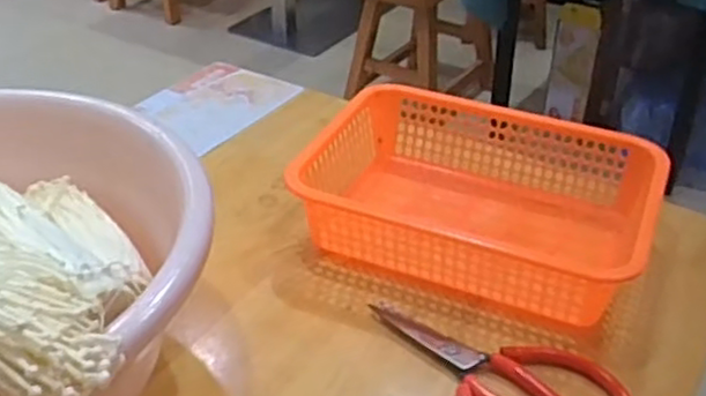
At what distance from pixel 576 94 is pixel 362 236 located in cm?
210.8

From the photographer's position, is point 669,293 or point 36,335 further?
point 669,293

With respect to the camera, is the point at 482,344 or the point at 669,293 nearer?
the point at 482,344

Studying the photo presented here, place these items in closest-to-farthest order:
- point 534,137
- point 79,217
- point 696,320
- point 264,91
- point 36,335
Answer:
point 36,335 < point 79,217 < point 696,320 < point 534,137 < point 264,91

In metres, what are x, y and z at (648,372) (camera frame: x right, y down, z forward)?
(0.208, 0.123, 0.560)

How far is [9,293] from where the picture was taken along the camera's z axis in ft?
1.177

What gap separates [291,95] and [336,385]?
42.9cm

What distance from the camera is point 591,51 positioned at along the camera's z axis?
2464mm

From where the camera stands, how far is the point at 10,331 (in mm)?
338

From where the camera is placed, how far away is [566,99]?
102.36 inches

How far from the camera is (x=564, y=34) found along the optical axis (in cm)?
250.6

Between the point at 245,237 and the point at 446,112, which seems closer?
the point at 245,237

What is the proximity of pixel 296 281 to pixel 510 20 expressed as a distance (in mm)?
1915

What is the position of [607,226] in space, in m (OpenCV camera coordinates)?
(0.225, 0.026, 0.703)

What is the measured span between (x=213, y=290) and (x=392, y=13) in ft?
7.259

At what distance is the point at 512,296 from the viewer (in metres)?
0.596

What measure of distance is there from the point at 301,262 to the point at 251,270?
0.134ft

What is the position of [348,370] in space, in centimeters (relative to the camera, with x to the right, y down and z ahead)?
(-0.3, 11.9, 55.1)

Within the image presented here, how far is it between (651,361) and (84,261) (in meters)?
0.392

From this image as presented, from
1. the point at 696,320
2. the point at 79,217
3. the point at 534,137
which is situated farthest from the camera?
the point at 534,137

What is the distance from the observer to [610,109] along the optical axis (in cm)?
265.9

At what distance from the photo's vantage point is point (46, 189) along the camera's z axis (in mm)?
559

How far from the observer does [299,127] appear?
0.824 m
